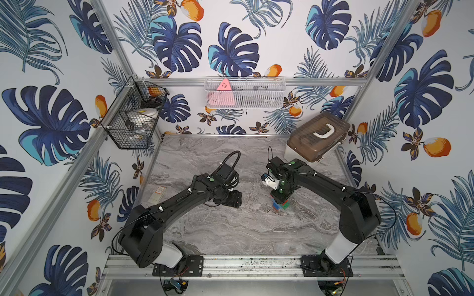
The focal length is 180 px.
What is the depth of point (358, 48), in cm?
84.3
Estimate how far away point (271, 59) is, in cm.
88.6
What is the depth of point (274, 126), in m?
1.233
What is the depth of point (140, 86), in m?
0.943
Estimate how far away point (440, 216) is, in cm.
60.4
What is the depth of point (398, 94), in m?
0.779
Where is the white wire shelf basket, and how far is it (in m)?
(249, 92), 1.035 m
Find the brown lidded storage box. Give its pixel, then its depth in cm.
(316, 139), 92.7 cm
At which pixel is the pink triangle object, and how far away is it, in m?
(221, 97), 0.899 m
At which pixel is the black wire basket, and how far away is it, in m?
(130, 122), 0.840 m
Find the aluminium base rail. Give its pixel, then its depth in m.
(287, 267), 0.773 m
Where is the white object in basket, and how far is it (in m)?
(144, 118), 0.817 m
